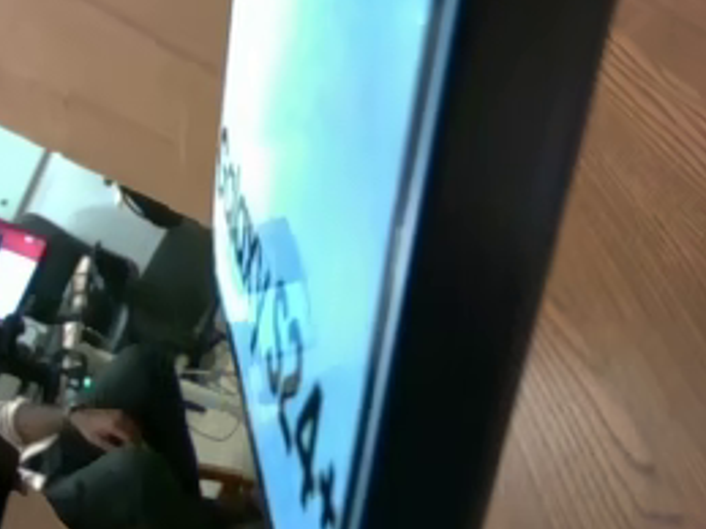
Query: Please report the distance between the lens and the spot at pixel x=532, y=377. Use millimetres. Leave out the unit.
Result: 626
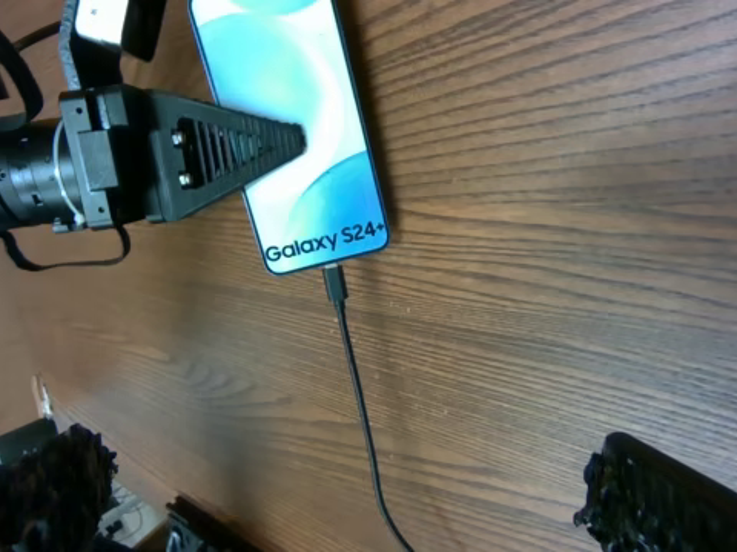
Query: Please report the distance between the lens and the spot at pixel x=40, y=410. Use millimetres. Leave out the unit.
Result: 852
